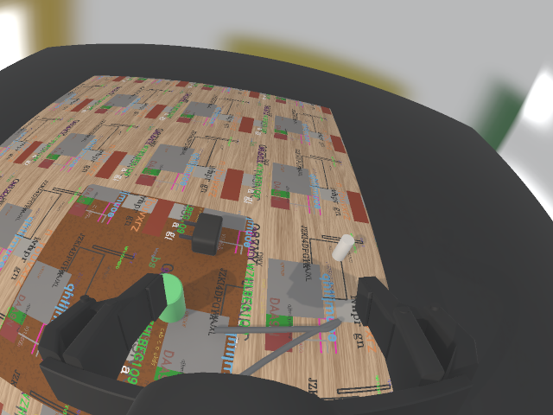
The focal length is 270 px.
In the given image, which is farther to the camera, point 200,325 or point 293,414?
point 200,325

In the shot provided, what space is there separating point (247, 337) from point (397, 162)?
7.668 ft

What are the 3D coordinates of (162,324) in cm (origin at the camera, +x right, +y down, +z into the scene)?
(-10.0, 10.2, 20.8)

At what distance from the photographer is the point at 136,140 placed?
1.279 ft

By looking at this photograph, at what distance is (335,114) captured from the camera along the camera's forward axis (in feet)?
8.808

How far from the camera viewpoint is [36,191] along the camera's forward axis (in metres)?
0.267

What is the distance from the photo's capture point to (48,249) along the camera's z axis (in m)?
0.220

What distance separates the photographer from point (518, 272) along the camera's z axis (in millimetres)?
1526

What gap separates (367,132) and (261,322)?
262.5 cm

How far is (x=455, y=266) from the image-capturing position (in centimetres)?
142.7

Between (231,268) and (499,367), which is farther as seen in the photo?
(499,367)

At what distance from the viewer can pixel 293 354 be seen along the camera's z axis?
21.6cm

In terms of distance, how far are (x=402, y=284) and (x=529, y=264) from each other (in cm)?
165.7

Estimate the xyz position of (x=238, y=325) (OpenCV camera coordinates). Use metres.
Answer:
(-0.034, 0.105, 0.226)

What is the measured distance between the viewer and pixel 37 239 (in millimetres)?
223

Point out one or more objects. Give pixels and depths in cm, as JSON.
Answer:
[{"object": "cap", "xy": [343, 247], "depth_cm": 28.9}, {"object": "cylinder", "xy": [173, 299], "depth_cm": 18.8}, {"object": "plug", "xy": [205, 233], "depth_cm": 26.1}]

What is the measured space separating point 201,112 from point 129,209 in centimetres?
28.1

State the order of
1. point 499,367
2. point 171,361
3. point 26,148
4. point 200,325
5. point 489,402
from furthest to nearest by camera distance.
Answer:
point 499,367 > point 489,402 > point 26,148 > point 200,325 > point 171,361
